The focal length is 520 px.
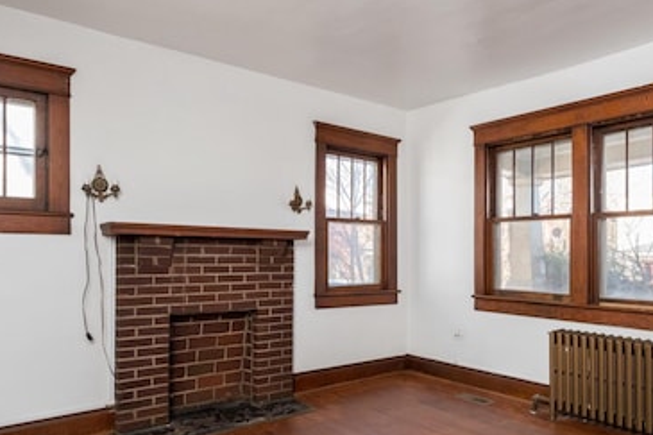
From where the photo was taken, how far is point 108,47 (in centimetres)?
429

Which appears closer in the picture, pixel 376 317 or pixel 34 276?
pixel 34 276

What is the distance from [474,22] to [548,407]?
3.10m

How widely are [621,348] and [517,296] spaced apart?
123cm

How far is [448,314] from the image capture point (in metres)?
5.23

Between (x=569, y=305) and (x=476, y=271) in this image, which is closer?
(x=569, y=305)

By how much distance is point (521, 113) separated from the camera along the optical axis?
4593mm

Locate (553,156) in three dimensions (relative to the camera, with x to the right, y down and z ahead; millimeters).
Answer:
(2042, -550, 4413)

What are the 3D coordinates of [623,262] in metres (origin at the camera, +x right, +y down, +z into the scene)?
(2.38, 0.35, 3.79)

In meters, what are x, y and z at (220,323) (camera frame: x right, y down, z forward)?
(-0.87, 0.93, 4.65)

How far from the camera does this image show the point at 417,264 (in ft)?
18.6

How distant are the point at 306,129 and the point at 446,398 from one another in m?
2.86

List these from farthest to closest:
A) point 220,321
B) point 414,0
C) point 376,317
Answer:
point 376,317 → point 220,321 → point 414,0

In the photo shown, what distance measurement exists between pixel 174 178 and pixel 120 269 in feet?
2.72

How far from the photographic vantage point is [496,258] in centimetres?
487

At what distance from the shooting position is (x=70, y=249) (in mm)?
4053

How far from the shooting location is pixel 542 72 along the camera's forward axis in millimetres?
4415

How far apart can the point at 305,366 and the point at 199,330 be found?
3.44 feet

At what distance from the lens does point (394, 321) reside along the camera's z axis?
5.62m

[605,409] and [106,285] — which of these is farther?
[106,285]

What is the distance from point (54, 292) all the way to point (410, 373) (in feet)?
11.1

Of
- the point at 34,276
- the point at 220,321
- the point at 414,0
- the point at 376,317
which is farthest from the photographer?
the point at 376,317

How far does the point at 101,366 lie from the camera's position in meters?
4.08
